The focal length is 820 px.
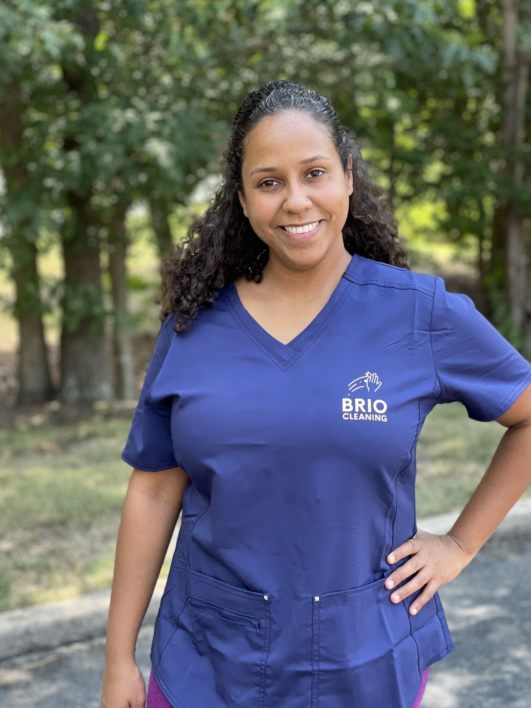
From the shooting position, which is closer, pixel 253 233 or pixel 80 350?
pixel 253 233

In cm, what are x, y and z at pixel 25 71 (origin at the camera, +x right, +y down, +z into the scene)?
(-242, -285, 832)

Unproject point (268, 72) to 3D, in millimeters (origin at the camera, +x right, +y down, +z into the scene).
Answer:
(37, -3114, 9107)

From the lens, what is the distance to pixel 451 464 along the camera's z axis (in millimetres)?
6324

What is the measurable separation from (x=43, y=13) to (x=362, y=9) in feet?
11.3

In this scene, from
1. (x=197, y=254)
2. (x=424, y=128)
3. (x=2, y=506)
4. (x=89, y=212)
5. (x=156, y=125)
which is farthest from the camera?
(x=424, y=128)

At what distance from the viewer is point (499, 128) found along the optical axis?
11471 mm

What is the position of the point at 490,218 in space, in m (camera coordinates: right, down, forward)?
(3.32, -2.01, 12.15)

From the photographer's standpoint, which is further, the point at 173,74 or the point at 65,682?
the point at 173,74

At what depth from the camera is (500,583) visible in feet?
14.7

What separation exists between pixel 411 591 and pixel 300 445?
0.47 meters

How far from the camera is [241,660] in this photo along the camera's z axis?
1654 mm

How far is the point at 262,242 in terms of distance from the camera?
77.8 inches

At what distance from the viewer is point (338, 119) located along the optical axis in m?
1.90

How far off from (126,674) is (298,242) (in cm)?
104

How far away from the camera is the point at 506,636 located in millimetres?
3952

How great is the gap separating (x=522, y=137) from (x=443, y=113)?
3.68ft

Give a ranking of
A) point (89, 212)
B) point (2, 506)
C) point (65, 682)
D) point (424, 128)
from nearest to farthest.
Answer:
1. point (65, 682)
2. point (2, 506)
3. point (89, 212)
4. point (424, 128)

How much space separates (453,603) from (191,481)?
115 inches

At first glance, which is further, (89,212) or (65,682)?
(89,212)

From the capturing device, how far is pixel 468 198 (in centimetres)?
1100

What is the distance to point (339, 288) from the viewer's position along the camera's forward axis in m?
1.76

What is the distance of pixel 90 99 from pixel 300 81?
2367 mm
